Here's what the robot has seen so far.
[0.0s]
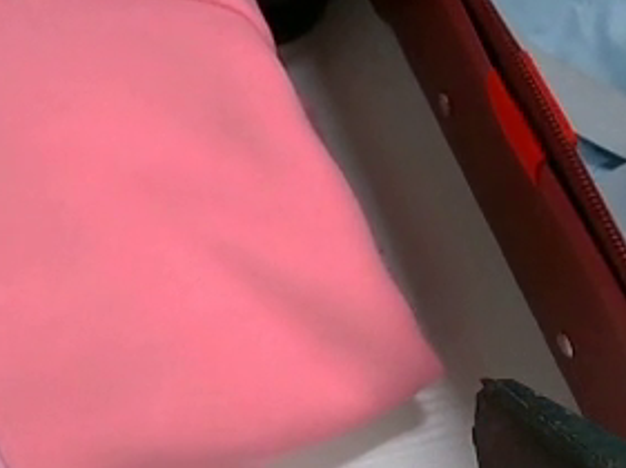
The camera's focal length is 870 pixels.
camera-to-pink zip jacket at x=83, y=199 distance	29.9 cm.
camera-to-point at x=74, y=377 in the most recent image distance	27.3 cm.
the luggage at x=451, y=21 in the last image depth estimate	27.4 cm.
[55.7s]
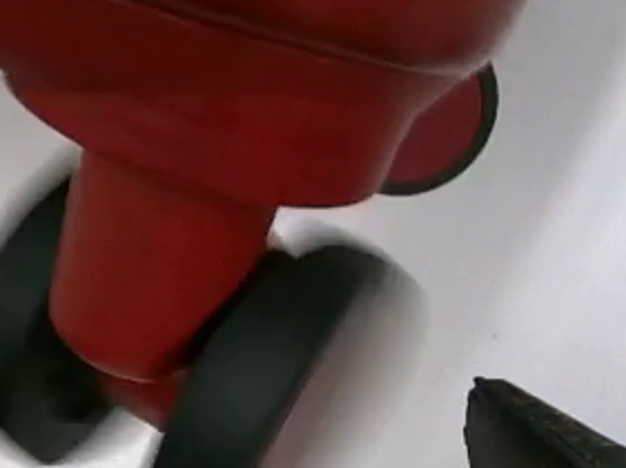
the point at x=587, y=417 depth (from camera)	34.0 cm.
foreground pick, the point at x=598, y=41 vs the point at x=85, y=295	The point at x=85, y=295.
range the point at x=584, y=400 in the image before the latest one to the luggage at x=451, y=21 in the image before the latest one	13.7 cm.
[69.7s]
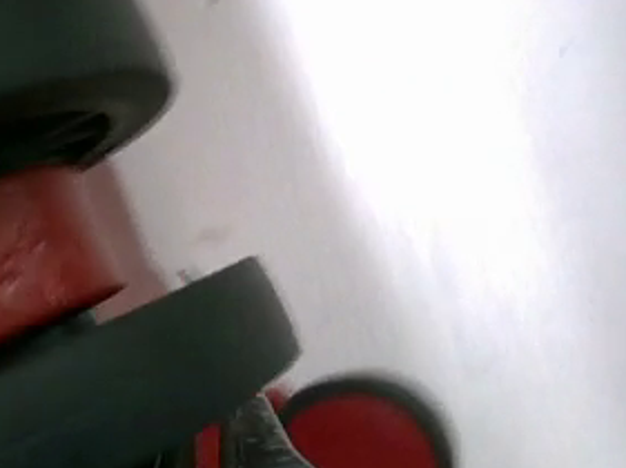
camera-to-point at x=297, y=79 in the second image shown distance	9.5 cm.
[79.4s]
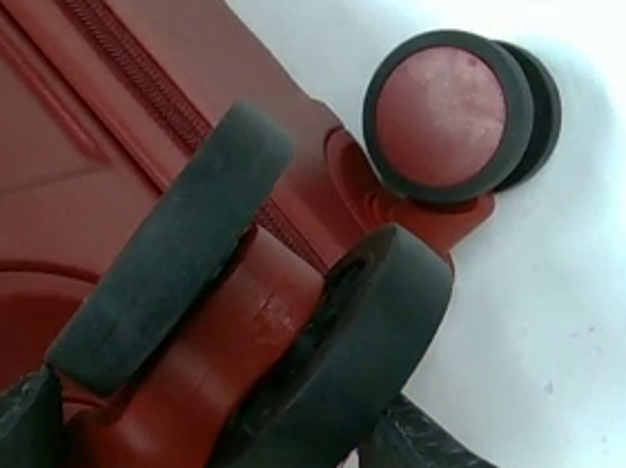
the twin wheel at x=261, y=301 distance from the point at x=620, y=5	22.8 cm.
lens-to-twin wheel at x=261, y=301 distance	12.7 cm.
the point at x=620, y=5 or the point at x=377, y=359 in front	The point at x=377, y=359.
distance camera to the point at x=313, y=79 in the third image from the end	9.5 cm.
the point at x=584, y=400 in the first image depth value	30.7 cm.
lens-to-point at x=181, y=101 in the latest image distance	24.6 cm.
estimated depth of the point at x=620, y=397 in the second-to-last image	26.1 cm.
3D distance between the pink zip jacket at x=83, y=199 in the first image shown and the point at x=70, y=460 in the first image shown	9.0 cm.
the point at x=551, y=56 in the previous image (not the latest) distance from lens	29.1 cm.
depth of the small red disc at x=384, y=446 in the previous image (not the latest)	26.3 cm.
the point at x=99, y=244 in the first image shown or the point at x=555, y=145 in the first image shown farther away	The point at x=99, y=244 in the first image shown.
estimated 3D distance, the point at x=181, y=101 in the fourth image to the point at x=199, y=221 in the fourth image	13.2 cm.
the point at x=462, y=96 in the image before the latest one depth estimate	29.4 cm.
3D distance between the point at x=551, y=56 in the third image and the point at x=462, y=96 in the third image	3.0 cm.
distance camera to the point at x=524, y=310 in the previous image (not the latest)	27.3 cm.
